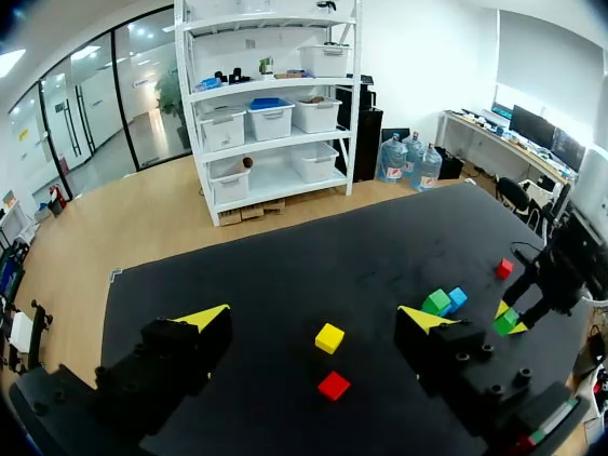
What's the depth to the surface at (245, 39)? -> around 4.1 ft
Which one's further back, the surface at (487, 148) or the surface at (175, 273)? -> the surface at (487, 148)
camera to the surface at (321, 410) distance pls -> around 0.8 ft
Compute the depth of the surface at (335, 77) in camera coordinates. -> around 4.1 ft
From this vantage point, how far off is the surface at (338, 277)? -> around 1.3 ft
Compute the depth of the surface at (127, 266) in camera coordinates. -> around 4.5 ft
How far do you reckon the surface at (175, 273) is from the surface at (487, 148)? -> around 11.6 ft
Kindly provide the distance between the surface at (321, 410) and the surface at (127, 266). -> around 5.9 ft
